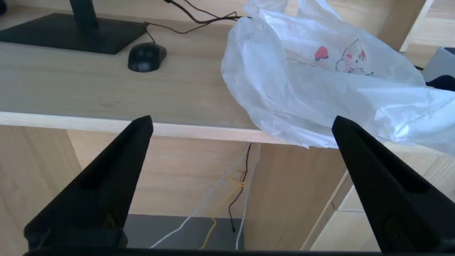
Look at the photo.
Operator: Measure the width of the black mouse from the image. Tell me briefly.
Robot: It measures about 58 mm.
Operator: From where this photo was taken, how far away is the white plastic shopping bag? Tell me briefly.
Robot: Approximately 191 mm.
